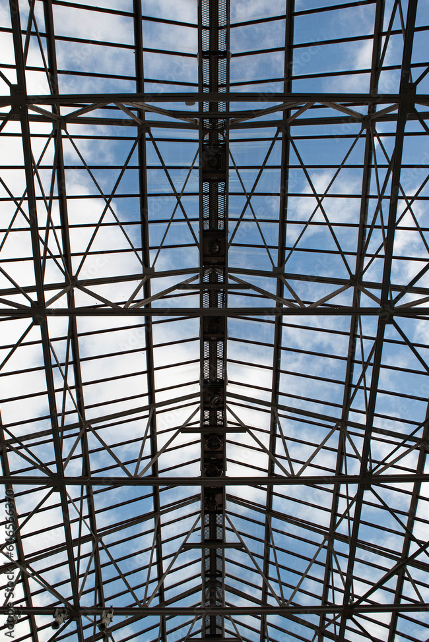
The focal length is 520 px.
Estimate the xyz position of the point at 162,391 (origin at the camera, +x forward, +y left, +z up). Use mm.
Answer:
(21204, 2118, -2872)

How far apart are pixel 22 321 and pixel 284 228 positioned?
32.2 ft

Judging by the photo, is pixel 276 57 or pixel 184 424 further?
pixel 184 424

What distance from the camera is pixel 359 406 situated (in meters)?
19.6

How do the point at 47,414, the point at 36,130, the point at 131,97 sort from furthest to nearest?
the point at 47,414
the point at 36,130
the point at 131,97

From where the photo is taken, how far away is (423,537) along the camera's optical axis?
19.3 metres

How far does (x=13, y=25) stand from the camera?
38.7 feet

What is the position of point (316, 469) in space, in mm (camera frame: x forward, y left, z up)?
(21263, -4176, -6095)

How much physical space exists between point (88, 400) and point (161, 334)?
375 cm

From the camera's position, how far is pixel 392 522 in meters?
19.8

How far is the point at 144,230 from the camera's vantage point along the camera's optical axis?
18.7 metres

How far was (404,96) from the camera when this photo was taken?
12400 millimetres

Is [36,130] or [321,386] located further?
[321,386]

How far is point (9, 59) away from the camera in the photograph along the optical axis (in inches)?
594

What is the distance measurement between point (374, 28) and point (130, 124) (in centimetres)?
801

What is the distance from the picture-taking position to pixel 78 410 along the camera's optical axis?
18.5 meters

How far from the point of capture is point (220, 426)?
66.9 feet

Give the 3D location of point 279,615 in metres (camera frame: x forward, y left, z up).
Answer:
(22.61, -2.83, -12.84)

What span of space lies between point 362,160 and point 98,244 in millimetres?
9332

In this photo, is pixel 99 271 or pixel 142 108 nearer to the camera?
pixel 142 108

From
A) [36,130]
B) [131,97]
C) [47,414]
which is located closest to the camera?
[131,97]

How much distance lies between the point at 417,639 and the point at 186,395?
42.2 feet

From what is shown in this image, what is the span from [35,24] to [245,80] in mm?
6790
